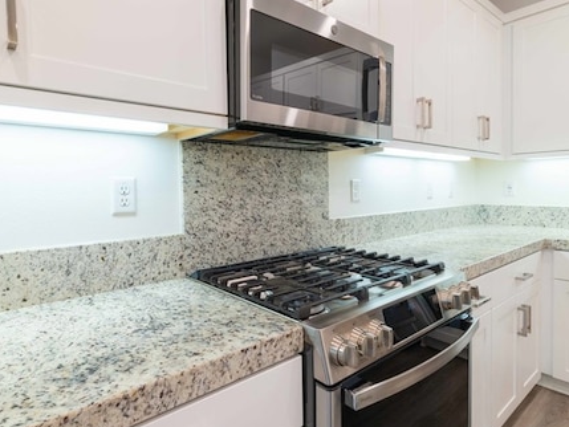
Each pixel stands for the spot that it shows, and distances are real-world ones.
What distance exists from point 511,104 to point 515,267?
125 centimetres

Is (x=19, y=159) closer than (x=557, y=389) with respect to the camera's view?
Yes

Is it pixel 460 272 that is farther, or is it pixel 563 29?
pixel 563 29

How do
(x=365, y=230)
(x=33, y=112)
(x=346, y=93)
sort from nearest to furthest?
(x=33, y=112)
(x=346, y=93)
(x=365, y=230)

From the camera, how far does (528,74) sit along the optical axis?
7.46 ft

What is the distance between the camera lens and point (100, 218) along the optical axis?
1068 mm

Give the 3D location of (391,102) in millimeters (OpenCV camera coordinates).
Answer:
(426, -439, 1422)

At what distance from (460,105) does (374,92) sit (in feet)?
2.96

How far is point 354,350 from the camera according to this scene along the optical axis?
780 millimetres

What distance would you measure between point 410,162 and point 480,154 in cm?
43

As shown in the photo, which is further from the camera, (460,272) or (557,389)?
(557,389)

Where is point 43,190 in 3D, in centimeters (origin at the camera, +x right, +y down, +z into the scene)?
(-64, -6, 97)

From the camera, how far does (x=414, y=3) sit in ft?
5.19

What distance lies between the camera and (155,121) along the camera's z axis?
0.87 m

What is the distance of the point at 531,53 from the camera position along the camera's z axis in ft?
7.37

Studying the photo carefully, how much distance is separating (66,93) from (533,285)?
2195mm

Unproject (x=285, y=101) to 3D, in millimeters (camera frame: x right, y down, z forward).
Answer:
(5, -319, 1024)

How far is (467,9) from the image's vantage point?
196 cm

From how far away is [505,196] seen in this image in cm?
265

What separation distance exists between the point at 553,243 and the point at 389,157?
100 centimetres

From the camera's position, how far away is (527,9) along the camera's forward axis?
7.31 feet

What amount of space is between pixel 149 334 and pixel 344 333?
0.41 meters

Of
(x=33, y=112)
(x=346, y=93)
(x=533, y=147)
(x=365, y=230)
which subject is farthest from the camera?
(x=533, y=147)
